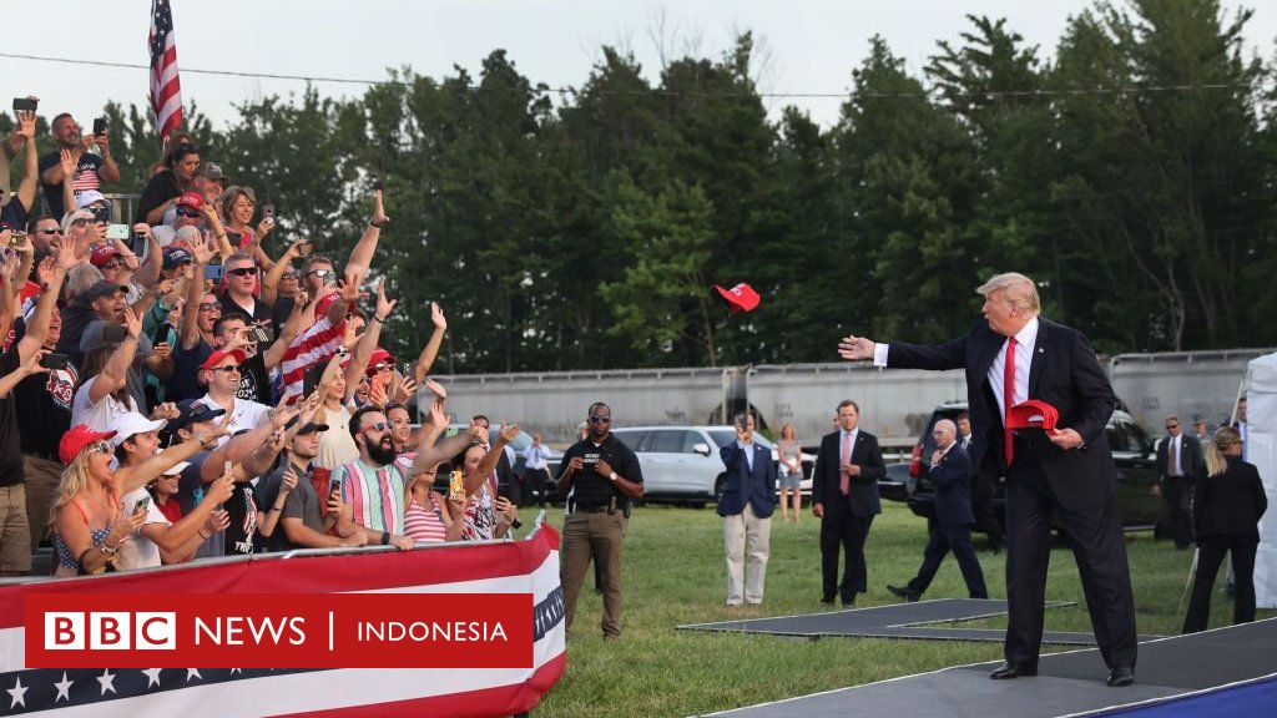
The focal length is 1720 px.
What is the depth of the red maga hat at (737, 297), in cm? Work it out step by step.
Edges: (716, 284), (745, 312)
Real size ~ 30.3 cm
Apparent size = sqrt((745 - 716)**2 + (312 - 284)**2) = 40 px
Distance from the camera = focal length * real size / apparent size = 1720 * 30.3 / 40 = 1302.9 cm
